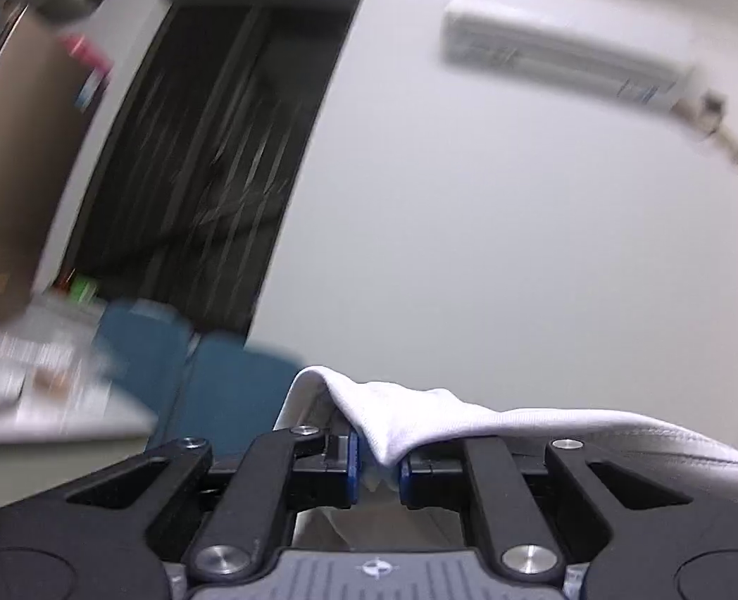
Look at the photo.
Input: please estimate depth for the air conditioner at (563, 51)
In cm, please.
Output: The distance between the lens and the air conditioner at (563, 51) is 145.2 cm.
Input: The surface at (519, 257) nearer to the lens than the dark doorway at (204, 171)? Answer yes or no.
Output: yes
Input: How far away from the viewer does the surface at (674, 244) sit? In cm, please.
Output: The surface at (674, 244) lies at roughly 142.3 cm from the camera.
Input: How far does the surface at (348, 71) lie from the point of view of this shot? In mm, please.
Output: Relative to the camera, the surface at (348, 71) sits at a depth of 1698 mm.
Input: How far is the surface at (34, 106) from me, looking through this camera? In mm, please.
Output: From where the picture was taken, the surface at (34, 106) is about 1534 mm away.
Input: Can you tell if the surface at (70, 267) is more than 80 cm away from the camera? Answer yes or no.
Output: yes
